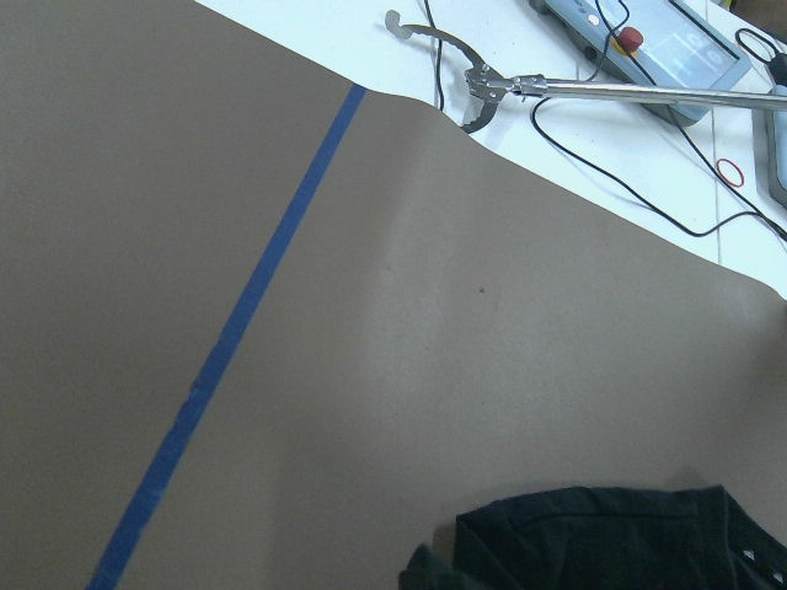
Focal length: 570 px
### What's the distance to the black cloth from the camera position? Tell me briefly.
Roughly 29 centimeters from the viewpoint.

